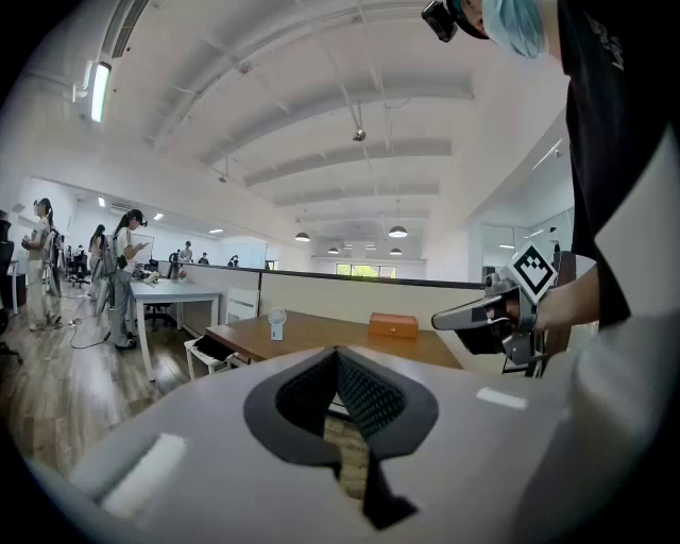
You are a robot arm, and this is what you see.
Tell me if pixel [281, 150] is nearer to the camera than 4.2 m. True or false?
True
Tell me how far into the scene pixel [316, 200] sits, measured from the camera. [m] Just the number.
4.65
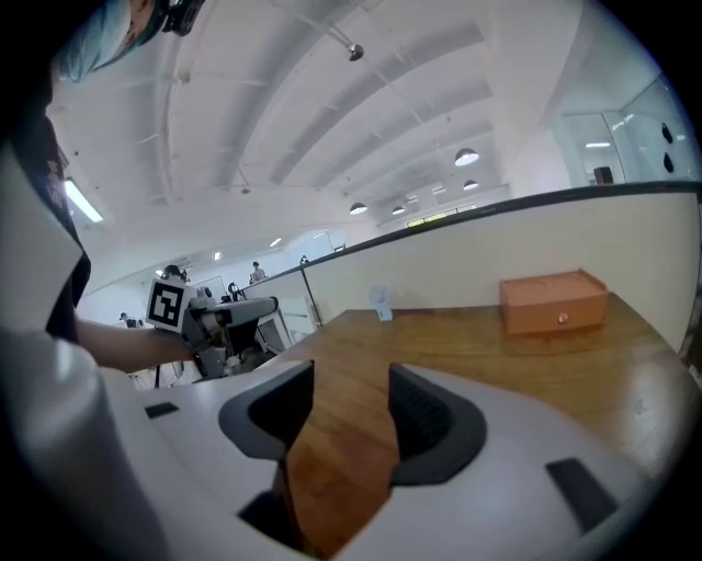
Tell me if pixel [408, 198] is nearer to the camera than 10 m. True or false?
True
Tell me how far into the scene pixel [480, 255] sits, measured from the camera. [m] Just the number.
0.39
